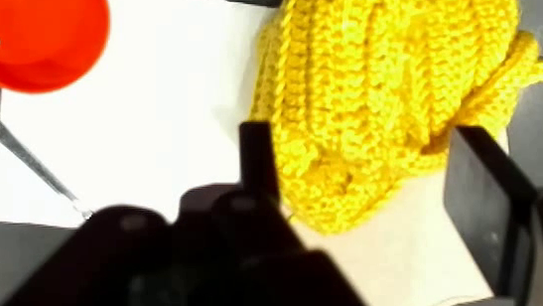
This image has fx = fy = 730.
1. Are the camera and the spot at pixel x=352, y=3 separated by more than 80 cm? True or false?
false
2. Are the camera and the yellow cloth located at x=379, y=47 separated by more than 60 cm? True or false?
false
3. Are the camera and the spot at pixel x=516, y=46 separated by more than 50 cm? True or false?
false
